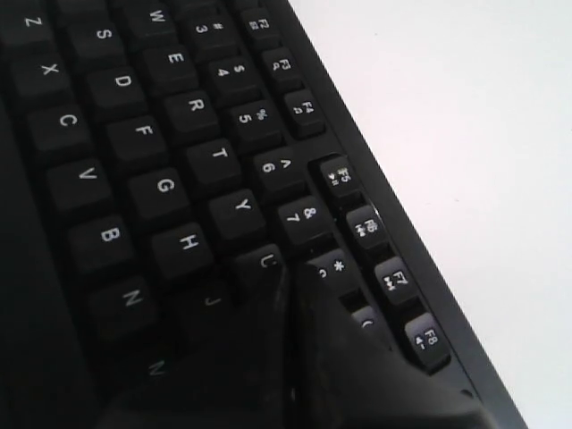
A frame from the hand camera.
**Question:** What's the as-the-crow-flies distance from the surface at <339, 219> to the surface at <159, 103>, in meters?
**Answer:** 0.070 m

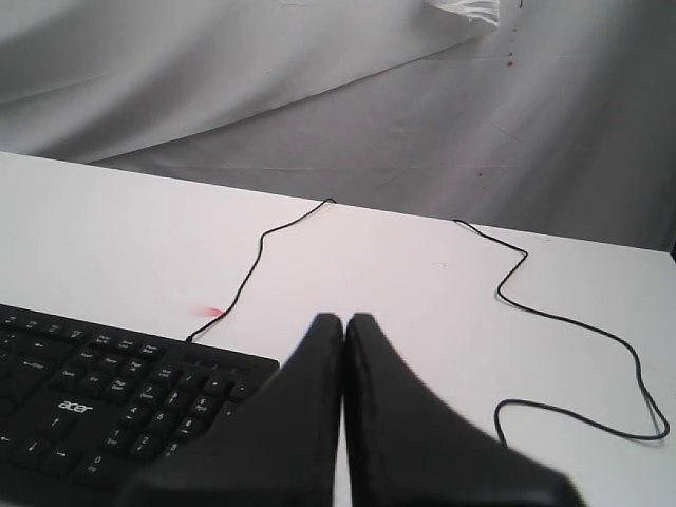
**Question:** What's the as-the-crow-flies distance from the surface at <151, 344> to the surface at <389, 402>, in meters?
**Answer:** 0.359 m

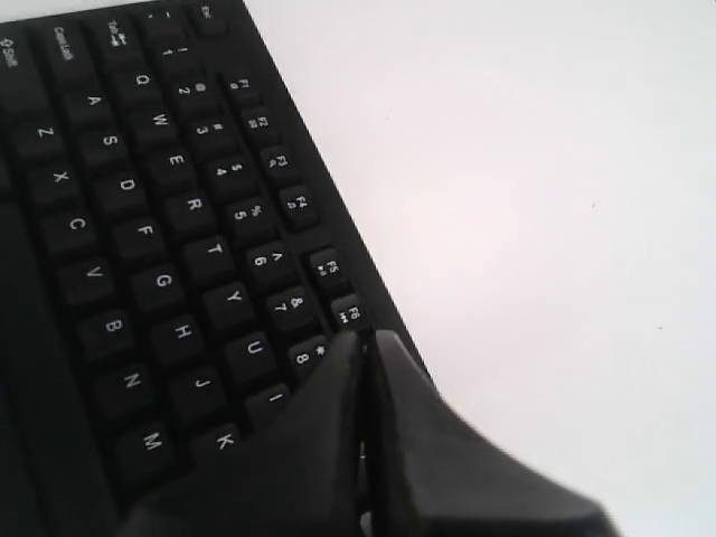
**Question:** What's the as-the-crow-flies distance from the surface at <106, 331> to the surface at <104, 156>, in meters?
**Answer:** 0.065 m

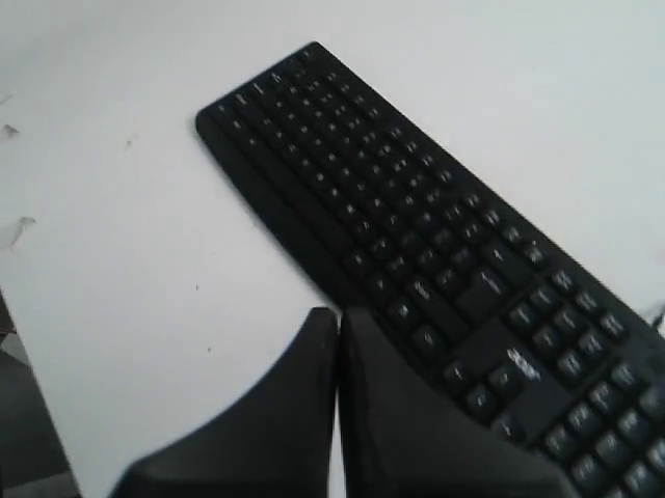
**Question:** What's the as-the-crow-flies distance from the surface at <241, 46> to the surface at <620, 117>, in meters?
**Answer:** 0.362 m

